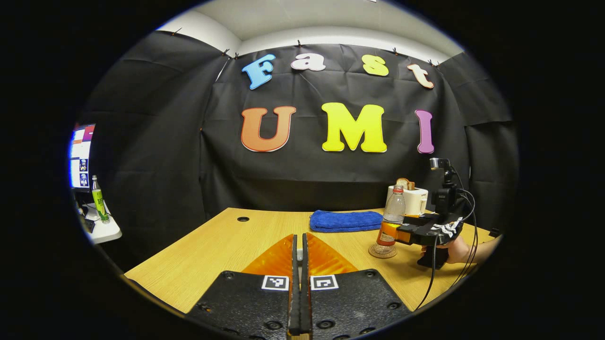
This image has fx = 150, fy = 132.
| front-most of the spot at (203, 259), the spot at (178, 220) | the spot at (203, 259) |
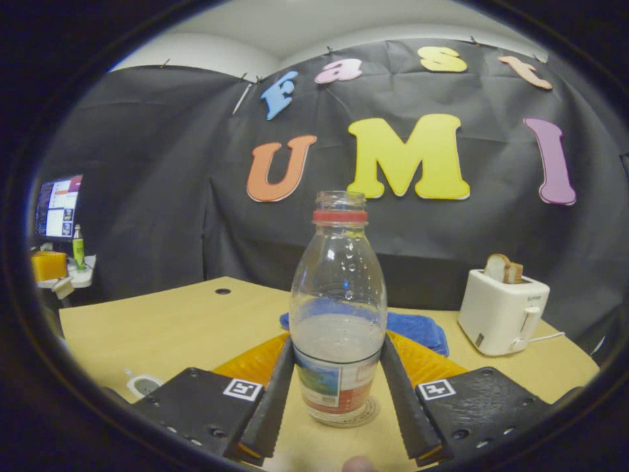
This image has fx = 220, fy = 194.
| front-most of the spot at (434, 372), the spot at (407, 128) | the spot at (434, 372) |
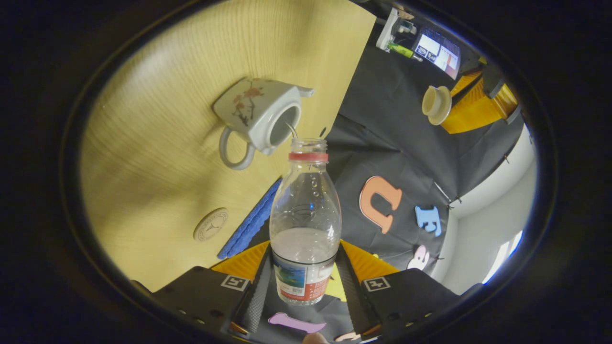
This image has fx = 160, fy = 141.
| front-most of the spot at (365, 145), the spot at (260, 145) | the spot at (260, 145) |
